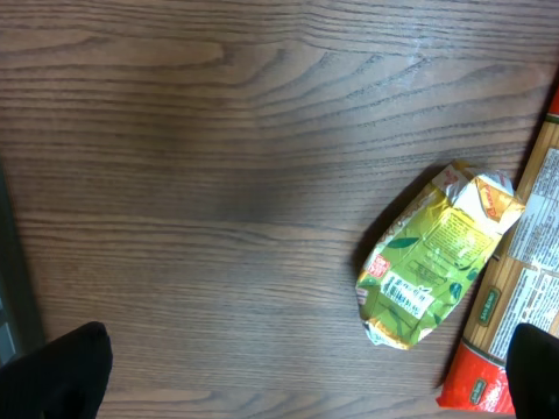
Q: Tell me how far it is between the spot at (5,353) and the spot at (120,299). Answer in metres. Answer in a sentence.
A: The 3D distance between the spot at (5,353) and the spot at (120,299) comes to 0.080m.
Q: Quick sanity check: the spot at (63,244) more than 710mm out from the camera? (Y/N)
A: N
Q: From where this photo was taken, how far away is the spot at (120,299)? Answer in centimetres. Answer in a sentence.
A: The spot at (120,299) is at a depth of 31.7cm.
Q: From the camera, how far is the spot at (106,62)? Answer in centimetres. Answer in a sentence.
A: The spot at (106,62) appears at a camera distance of 25.7cm.
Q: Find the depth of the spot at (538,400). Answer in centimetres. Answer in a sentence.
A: The spot at (538,400) is at a depth of 7.6cm.
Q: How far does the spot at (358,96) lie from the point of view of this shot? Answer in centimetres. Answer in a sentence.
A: Measured from the camera, the spot at (358,96) is 25.3cm away.
